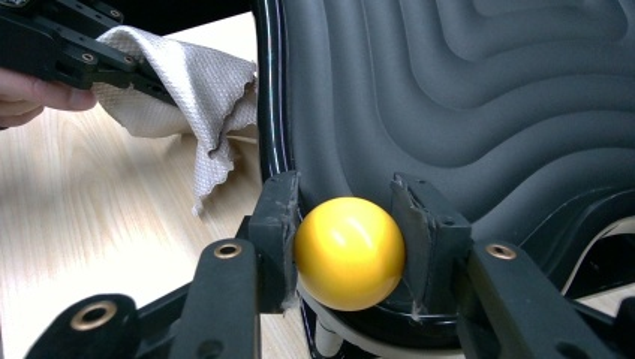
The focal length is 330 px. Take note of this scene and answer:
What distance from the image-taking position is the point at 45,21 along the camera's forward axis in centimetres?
17.4

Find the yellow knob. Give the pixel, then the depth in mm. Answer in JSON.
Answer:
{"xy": [348, 252], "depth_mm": 86}

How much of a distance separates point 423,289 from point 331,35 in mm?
144

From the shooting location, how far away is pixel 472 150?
16.9 cm

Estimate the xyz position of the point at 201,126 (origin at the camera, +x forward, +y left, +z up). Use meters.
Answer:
(0.199, 0.071, 0.032)

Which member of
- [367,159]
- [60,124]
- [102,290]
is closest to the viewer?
[367,159]

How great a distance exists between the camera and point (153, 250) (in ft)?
0.78

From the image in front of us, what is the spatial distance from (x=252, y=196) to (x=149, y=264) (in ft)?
0.29

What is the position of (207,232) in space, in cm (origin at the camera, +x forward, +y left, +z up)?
(24.6, 8.3, -4.1)

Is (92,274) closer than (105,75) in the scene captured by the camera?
No

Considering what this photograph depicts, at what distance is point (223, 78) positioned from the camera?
0.21m

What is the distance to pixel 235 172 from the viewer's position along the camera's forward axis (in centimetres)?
28.3

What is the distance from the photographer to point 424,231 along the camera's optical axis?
0.08 m

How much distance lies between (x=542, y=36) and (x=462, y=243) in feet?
0.60

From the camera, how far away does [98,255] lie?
0.23 m

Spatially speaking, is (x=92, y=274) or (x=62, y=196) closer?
(x=92, y=274)

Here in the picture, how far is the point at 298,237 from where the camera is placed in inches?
3.69

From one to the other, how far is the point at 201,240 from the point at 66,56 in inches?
5.51
